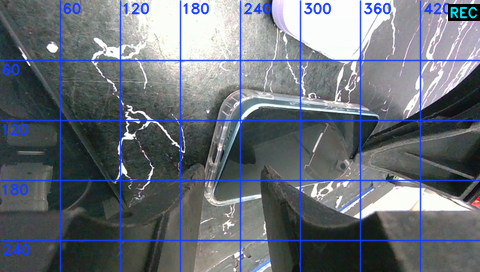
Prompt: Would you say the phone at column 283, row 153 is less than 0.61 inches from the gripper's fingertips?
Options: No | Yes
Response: No

